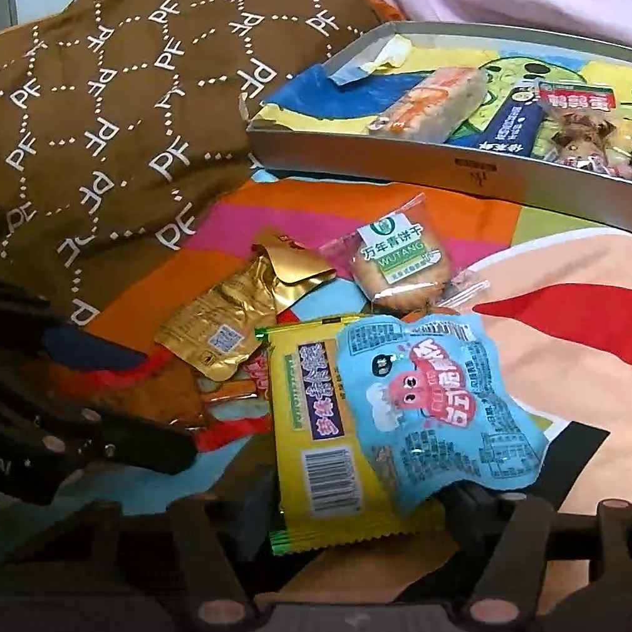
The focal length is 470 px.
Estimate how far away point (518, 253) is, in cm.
23.4
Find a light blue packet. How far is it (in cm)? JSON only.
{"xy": [433, 409], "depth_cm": 14.1}
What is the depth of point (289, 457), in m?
0.141
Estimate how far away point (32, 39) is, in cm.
29.9
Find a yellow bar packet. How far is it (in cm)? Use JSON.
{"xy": [336, 502], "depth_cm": 13.1}
